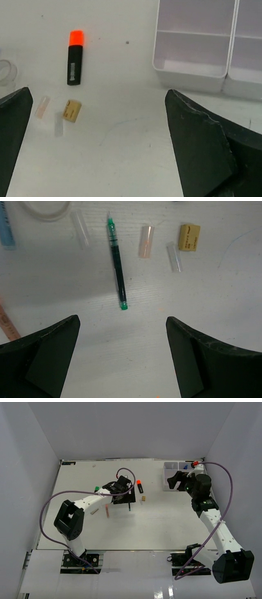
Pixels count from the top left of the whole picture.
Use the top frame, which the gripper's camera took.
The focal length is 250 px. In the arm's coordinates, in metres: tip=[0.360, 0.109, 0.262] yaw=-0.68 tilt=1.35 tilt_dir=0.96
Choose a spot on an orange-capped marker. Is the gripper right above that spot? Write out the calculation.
Orange-capped marker: at (74, 58)
Where the gripper would land: (159, 151)
Offset right in the picture ≈ -0.135 m
Offset up in the picture ≈ 0.165 m
Picture right, in the arm's axes = (cos(yaw), sin(yaw)) = (cos(-0.68), sin(-0.68)) = (0.778, -0.629)
Picture up, in the arm's axes = (-sin(yaw), cos(yaw)) = (0.629, 0.778)
Move = offset right * picture right + offset up * picture up = -0.135 * (0.778, -0.629) + 0.165 * (0.629, 0.778) = (-0.001, 0.213) m
Goal = tip + move = (0.360, 0.109) + (-0.001, 0.213) = (0.359, 0.322) m
Distance to move = sqrt((-0.001)^2 + 0.213^2) = 0.213 m
Lined up (within 0.02 m)? 0.213 >= 0.02, so no
